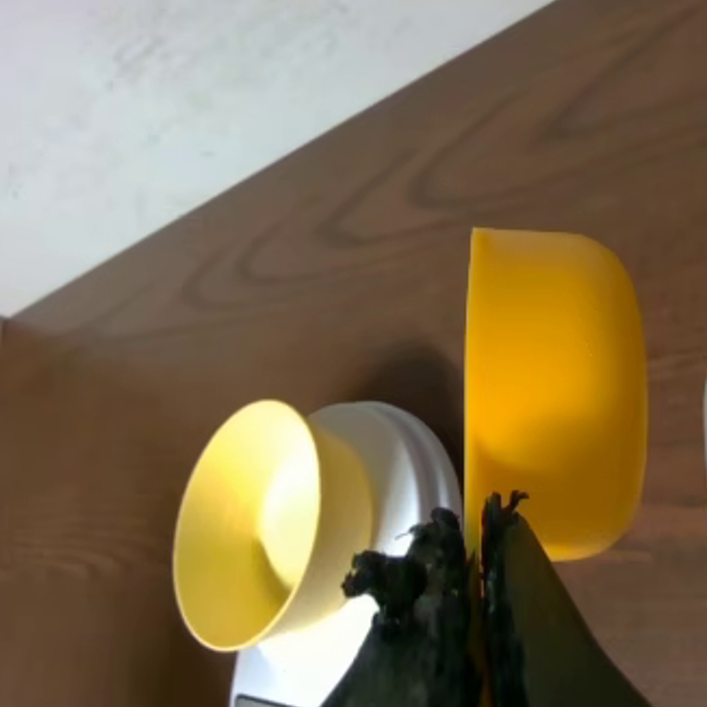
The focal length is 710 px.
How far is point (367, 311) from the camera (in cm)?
47.0
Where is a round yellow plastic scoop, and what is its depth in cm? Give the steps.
Pixel: (554, 332)
Opposite edges: (465, 394), (645, 394)
Size in the image = 645 - 465 = 180 px
True size ≈ 3.0 cm
Distance = focal length × true size / size in the image = 710 × 3.0 / 180 = 11.8 cm
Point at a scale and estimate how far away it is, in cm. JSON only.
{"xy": [289, 669], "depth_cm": 37.1}
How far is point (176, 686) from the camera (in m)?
0.463
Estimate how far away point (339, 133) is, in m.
0.575
